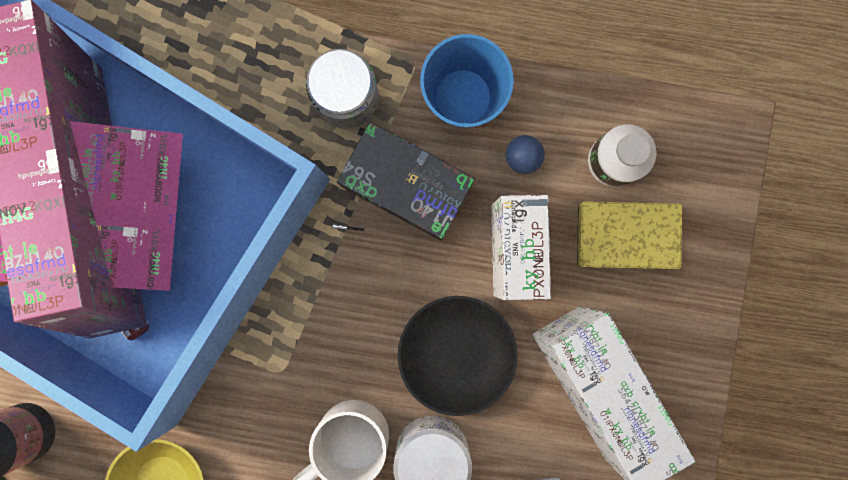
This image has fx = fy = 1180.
What distance separates the sponge located at (629, 235) from the camera? Answer in metres.
1.19 m
What distance separates the cup located at (466, 80) from the camera? Answer in metres.
1.22 m
How far away does the box located at (521, 247) sit from the point where this was shot? Answer in metres.
1.06 m
Based on this photo, what's the distance between the cup located at (466, 80) and the sponge located at (629, 235)? Answer in metres.
0.23 m
Using depth, how far is the box located at (521, 247) from the spot at (224, 461)? Answer in metres.
0.40 m
Could you estimate how far the spot at (224, 461) is from the camera? Answer in metres.
1.22 m
Identify the one closer to the camera: the spot at (175, 102) or the spot at (775, 211).
the spot at (175, 102)
